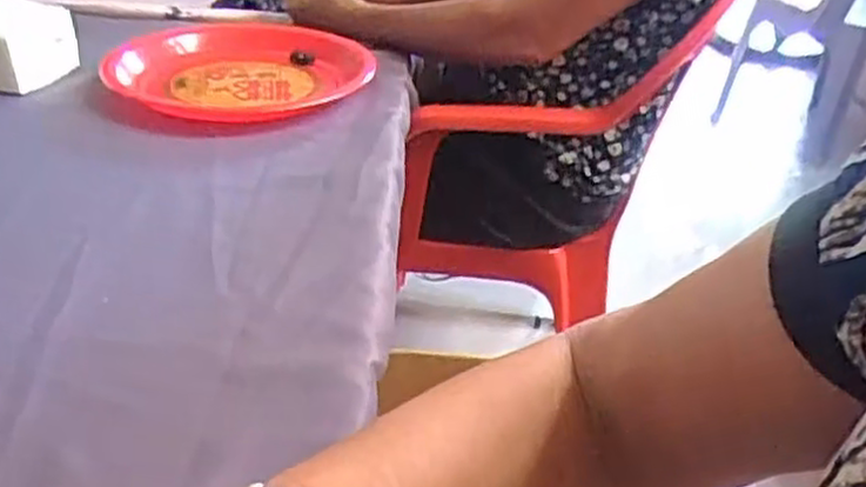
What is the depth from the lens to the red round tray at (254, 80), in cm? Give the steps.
Edges: (97, 73), (376, 73)
Real size across the view ≈ 26.7 cm
Size in the image = 376 − 97 = 279 px
Focal length ≈ 830 px
Depth = focal length × real size / size in the image = 830 × 26.7 / 279 = 79.4 cm
